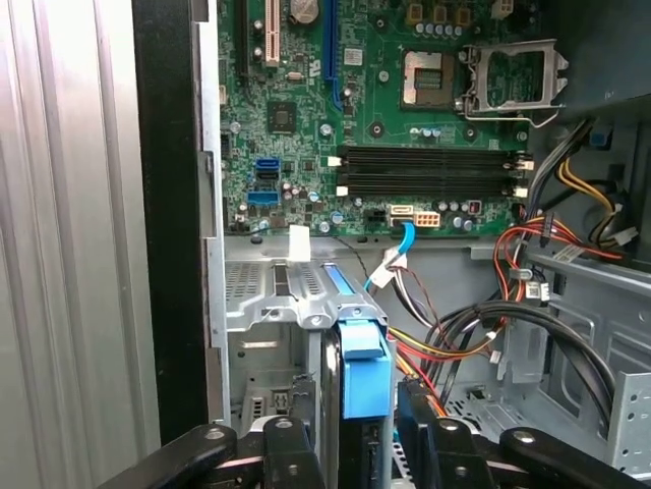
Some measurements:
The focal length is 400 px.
Q1. Please determine whether pixel <65, 260> is closer to the camera than the disk at pixel <364, 372>. Answer yes or no.
A1. No.

Q2. Could you check if pixel <521, 231> is closer to the camera than 200mm? Answer yes or no.
A2. No.

Q3. How far is pixel <65, 260> to the disk at pixel <364, 372>? [millimetres]
A3. 261

Q4. Tell me the distance from the viewpoint to pixel <454, 53>. [millimetres]
A4. 305

